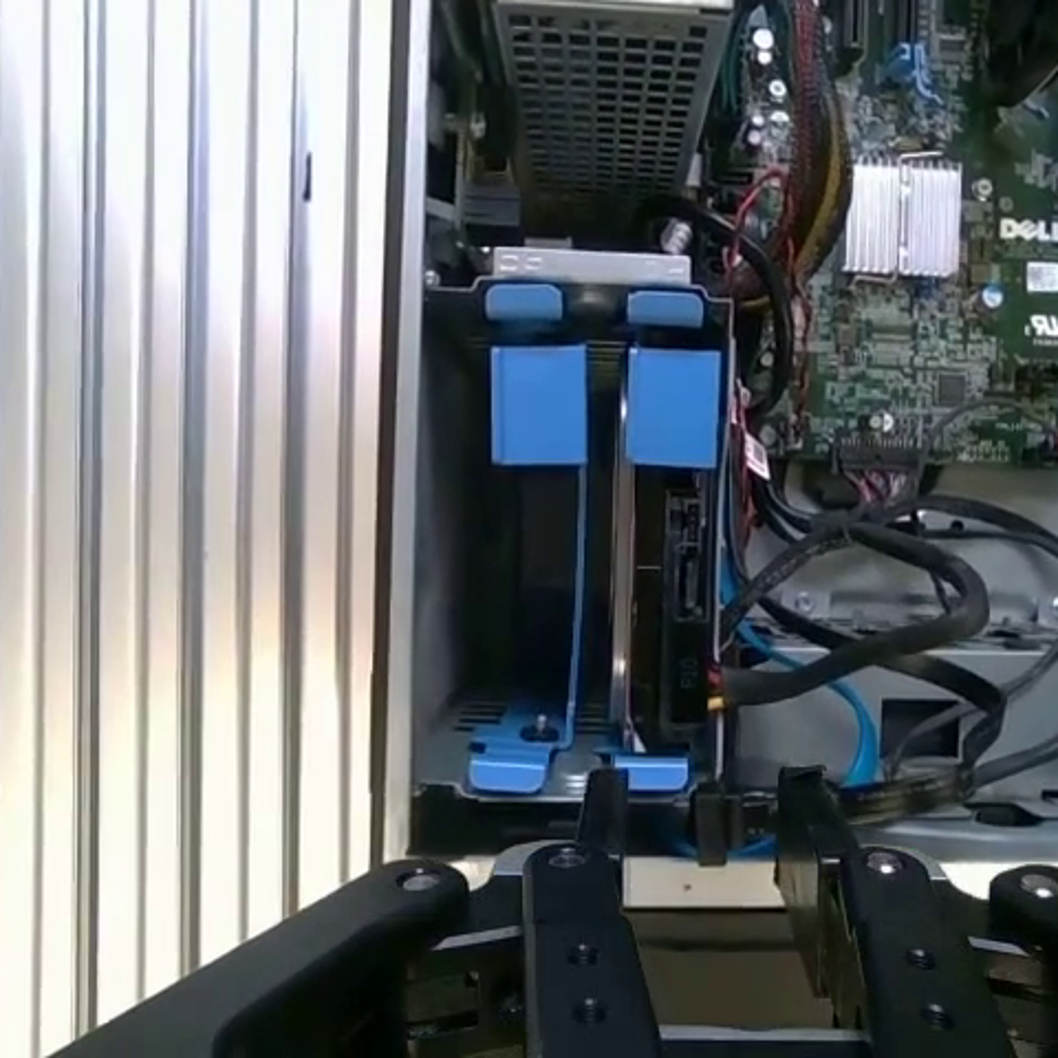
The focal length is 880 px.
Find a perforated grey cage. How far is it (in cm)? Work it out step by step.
Pixel: (609, 78)
Endpoints: (516, 102), (708, 102)
Span in the image = 708 - 516 = 192 px
True span ≈ 5.0 cm
Depth = focal length · true span / span in the image = 880 · 5.0 / 192 = 22.9 cm
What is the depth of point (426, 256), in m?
0.193
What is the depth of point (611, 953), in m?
0.088
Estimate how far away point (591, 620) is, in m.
0.235
